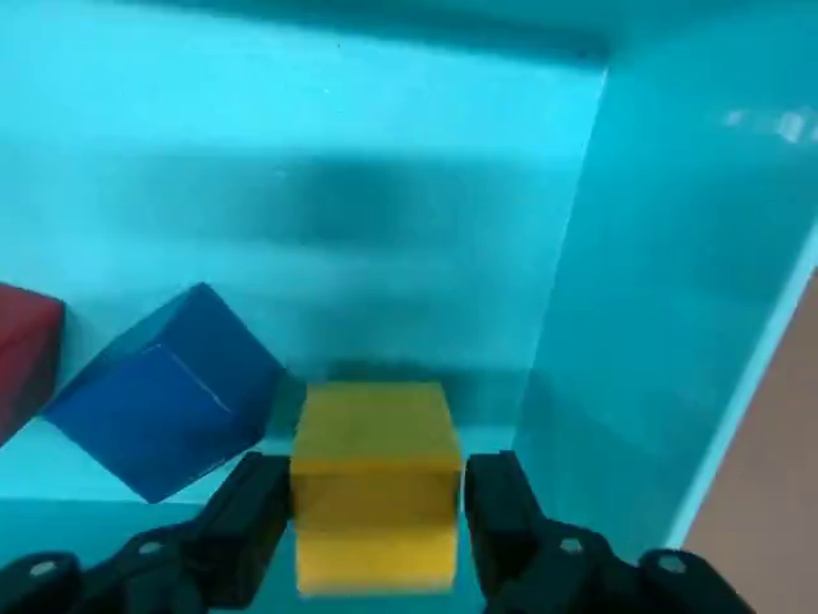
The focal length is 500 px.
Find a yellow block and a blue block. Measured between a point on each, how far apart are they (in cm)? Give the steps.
Yellow block: at (376, 461), depth ≈ 13.6 cm
Blue block: at (165, 390), depth ≈ 15.4 cm
Gap across the image ≈ 7.0 cm
Depth gap = 15.4 − 13.6 = 1.8 cm
Total distance = √(gap across the image² + depth gap²) = √(7.0² + 1.8²) = 7.2 cm
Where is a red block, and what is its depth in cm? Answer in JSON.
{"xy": [26, 352], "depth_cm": 17.2}
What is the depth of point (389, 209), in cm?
18.7
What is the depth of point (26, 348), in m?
0.171
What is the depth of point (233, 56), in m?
0.161
